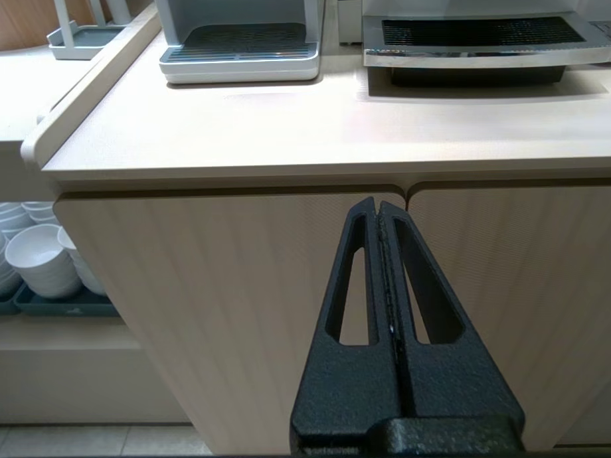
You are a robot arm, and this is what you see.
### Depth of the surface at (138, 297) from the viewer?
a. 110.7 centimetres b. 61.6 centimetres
b. 61.6 centimetres

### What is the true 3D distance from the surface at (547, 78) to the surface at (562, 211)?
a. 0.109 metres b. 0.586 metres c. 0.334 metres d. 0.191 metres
d. 0.191 metres

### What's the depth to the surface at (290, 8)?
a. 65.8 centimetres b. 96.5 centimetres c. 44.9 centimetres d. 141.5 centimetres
a. 65.8 centimetres

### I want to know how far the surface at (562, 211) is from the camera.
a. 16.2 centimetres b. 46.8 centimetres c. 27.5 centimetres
b. 46.8 centimetres

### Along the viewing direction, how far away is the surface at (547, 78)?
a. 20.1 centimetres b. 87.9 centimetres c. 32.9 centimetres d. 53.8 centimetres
d. 53.8 centimetres

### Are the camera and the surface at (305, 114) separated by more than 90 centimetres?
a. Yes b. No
b. No

